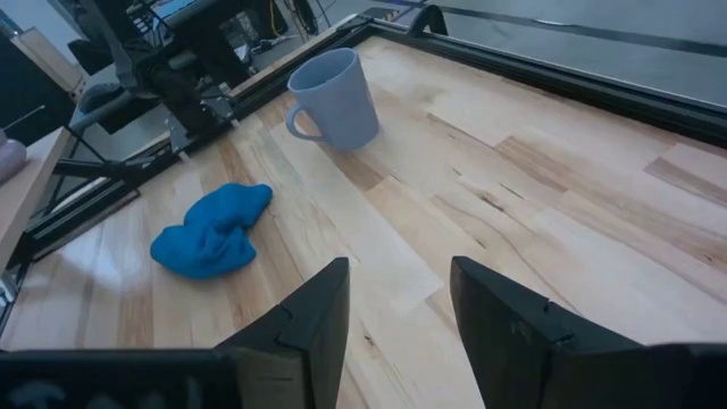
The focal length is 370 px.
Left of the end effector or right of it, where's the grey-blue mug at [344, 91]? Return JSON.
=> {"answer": "left"}
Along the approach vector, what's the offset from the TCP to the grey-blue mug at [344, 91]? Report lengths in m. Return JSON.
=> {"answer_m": 0.331}
